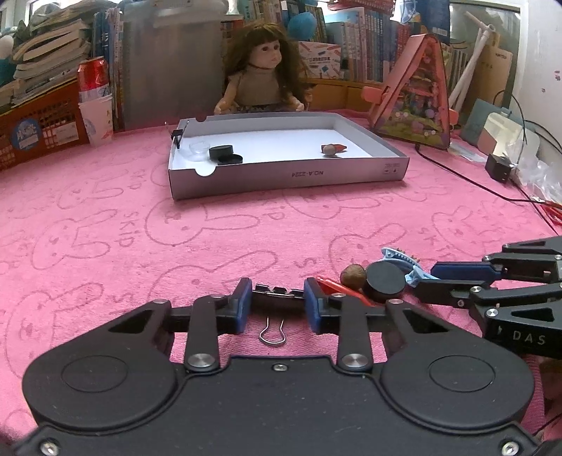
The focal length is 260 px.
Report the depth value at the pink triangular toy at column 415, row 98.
46.0 centimetres

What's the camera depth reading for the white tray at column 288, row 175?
28.4 centimetres

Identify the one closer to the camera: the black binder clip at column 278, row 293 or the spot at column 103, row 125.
the black binder clip at column 278, row 293

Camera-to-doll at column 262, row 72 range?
46.8 centimetres

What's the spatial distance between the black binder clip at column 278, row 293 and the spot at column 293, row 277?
4.8 centimetres

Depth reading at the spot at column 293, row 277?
19.1 centimetres

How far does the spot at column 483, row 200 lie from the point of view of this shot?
31.8 centimetres

